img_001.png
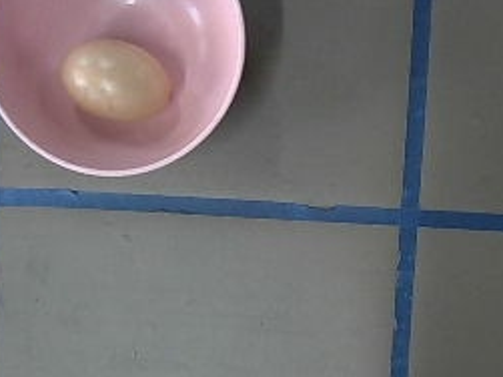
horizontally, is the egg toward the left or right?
left
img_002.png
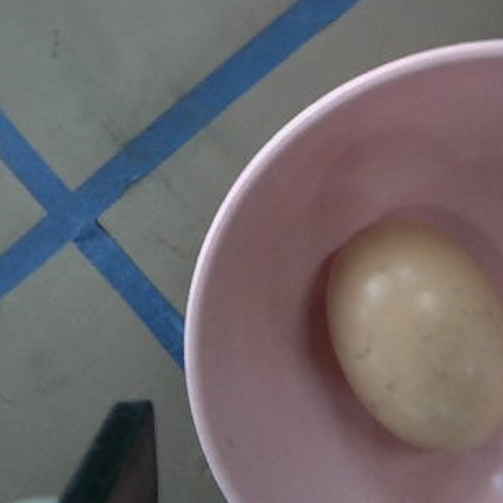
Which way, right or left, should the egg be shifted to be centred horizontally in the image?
left
